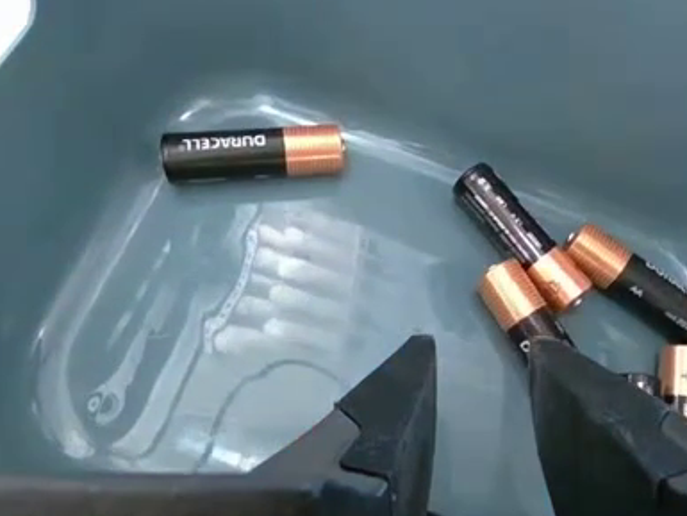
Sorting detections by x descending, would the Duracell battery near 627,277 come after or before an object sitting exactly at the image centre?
before
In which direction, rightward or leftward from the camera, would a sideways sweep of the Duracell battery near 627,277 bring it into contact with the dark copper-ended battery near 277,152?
leftward
